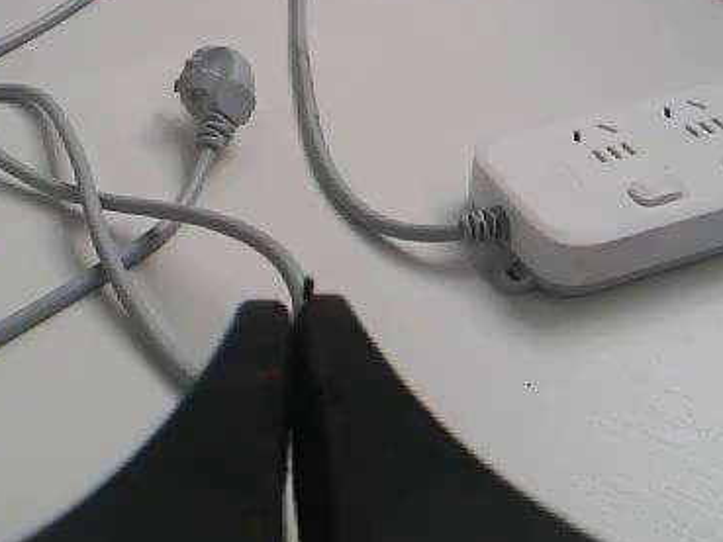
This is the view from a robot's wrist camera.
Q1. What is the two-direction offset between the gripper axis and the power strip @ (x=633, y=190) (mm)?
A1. It's 124 millimeters right and 64 millimeters down.

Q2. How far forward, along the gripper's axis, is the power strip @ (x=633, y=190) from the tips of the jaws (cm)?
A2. 22.0 centimeters or so.

